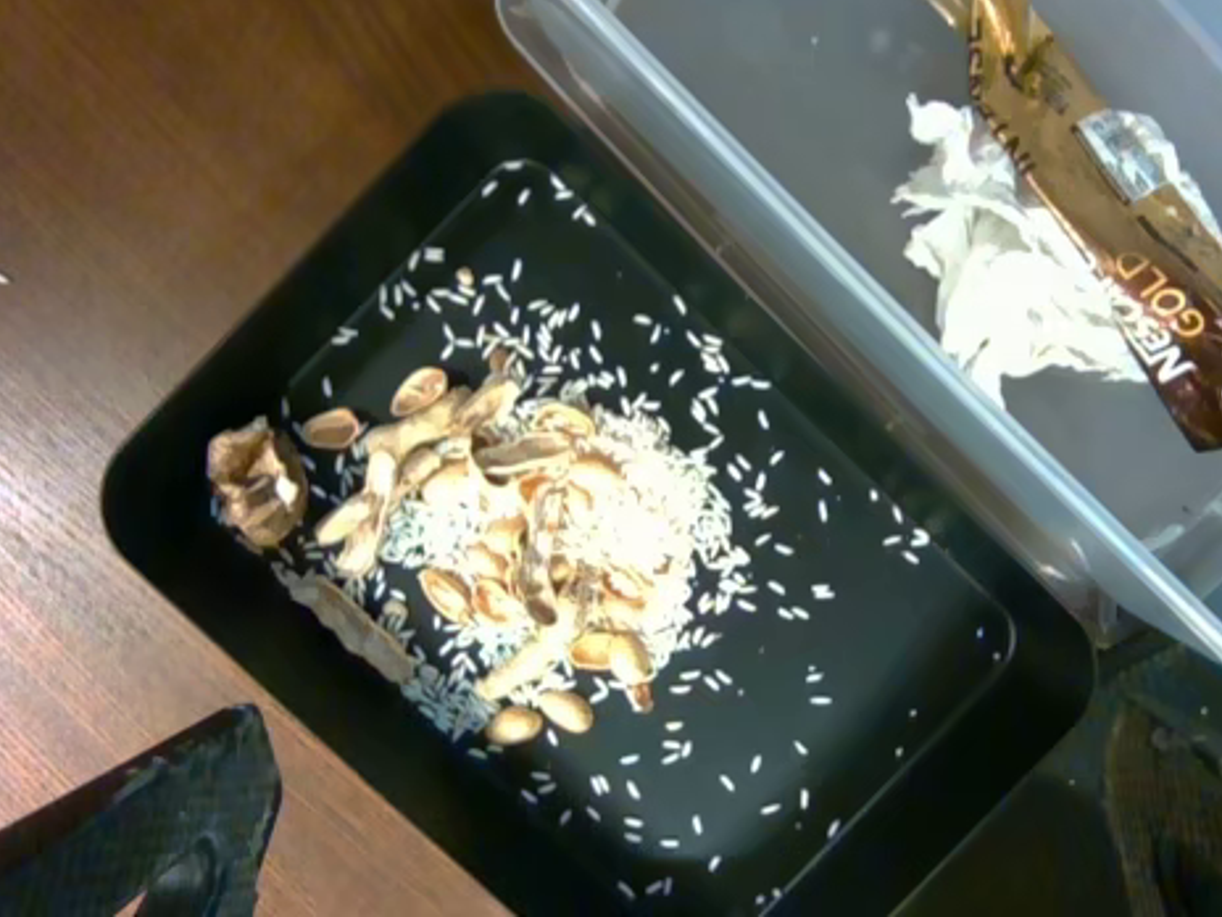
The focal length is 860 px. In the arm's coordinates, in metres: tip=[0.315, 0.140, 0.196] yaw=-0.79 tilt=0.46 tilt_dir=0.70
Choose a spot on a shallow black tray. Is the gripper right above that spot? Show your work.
Shallow black tray: pixel (944, 644)
Where the gripper would land: (674, 543)
Offset right in the image ≈ 0.096 m
Offset up in the image ≈ -0.036 m
Image right, in the arm's axes = (cos(yaw), sin(yaw)) = (cos(-0.79), sin(-0.79)) = (0.704, -0.710)
Image up, in the arm's axes = (-sin(yaw), cos(yaw)) = (0.710, 0.704)
Move = offset right × image right + offset up × image up = 0.096 × (0.704, -0.710) + (-0.036) × (0.710, 0.704) = (0.042, -0.094) m
Target = tip + move = (0.315, 0.140) + (0.042, -0.094) = (0.357, 0.046) m
Length of the move = √(0.042² + (-0.094)²) = 0.103 m
Lined up (within 0.02 m)? 0.103 ≥ 0.02, so no
